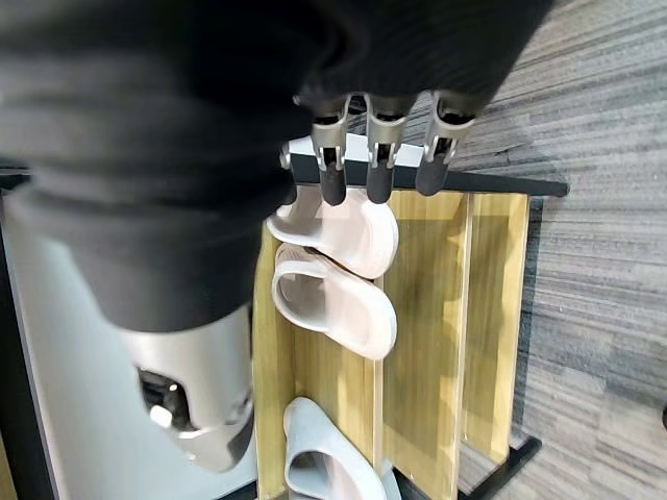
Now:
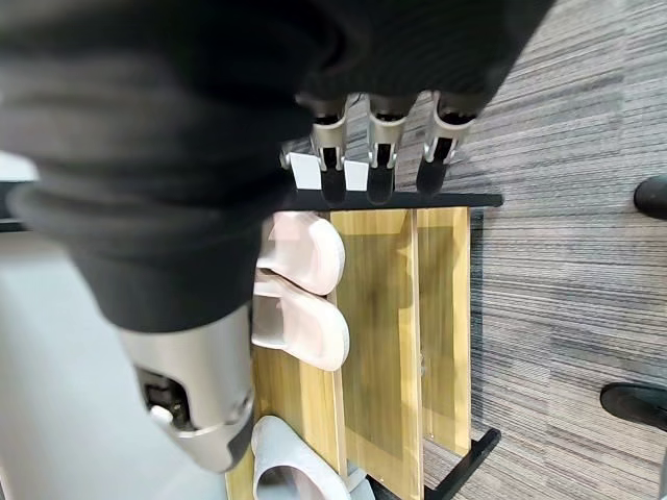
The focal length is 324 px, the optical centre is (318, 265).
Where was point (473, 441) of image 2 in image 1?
[511, 448]
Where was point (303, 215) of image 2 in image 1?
[356, 191]
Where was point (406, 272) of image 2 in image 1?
[457, 262]
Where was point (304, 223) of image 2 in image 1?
[357, 200]
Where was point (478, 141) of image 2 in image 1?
[543, 123]
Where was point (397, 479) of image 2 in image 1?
[429, 478]
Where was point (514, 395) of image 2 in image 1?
[561, 404]
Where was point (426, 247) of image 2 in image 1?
[477, 237]
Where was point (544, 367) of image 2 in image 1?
[599, 377]
